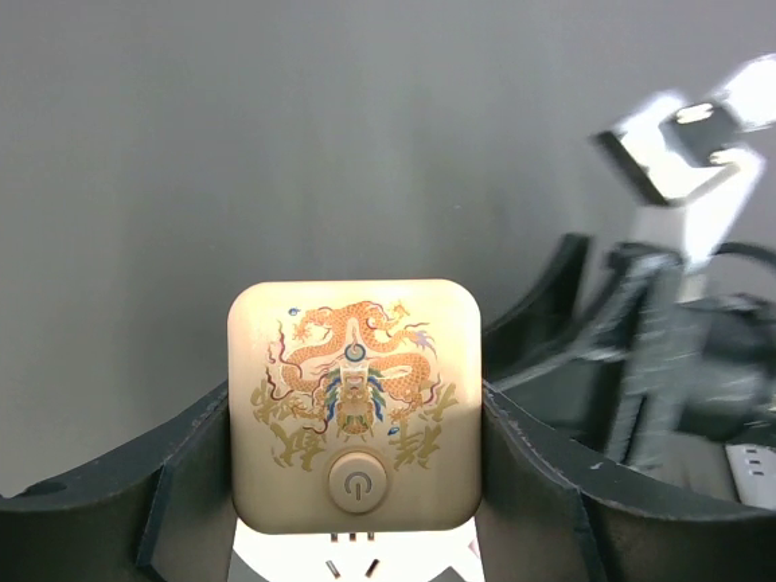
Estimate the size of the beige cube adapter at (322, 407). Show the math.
Physical size ~ 5.5 cm
Edges: (230, 409), (480, 404)
Size in the image = sqrt((480 - 230)**2 + (409 - 404)**2) = 250 px
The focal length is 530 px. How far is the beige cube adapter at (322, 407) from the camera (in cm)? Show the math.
Distance from the camera = focal length * physical size / size in the image = 530 * 5.5 / 250 = 11.7 cm
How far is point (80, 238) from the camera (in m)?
0.280
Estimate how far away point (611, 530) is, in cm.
6.0
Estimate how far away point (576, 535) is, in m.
0.070
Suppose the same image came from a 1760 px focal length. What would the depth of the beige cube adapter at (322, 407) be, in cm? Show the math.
Distance from the camera = focal length * physical size / size in the image = 1760 * 5.5 / 250 = 38.7 cm
